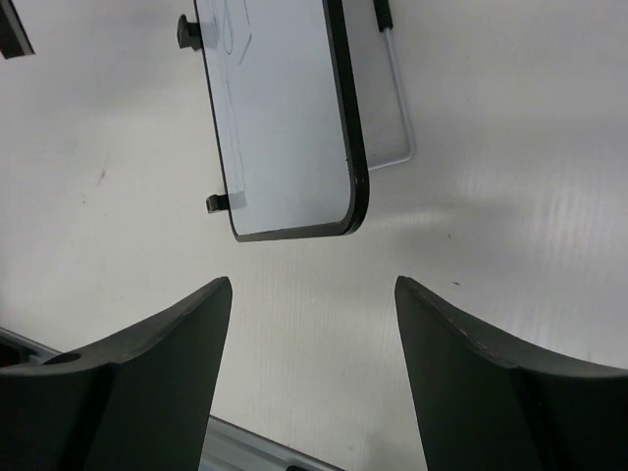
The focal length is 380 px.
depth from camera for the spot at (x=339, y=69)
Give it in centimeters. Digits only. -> 13.6
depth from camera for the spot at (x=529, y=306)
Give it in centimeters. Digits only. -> 25.7
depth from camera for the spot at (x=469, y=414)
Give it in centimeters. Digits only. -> 7.9
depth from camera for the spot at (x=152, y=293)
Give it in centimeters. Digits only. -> 40.7
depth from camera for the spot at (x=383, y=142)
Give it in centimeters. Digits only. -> 28.6
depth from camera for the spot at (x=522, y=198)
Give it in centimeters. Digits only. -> 25.2
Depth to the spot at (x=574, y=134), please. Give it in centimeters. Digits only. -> 23.5
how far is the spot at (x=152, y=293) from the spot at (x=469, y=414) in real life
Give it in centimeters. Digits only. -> 38.8
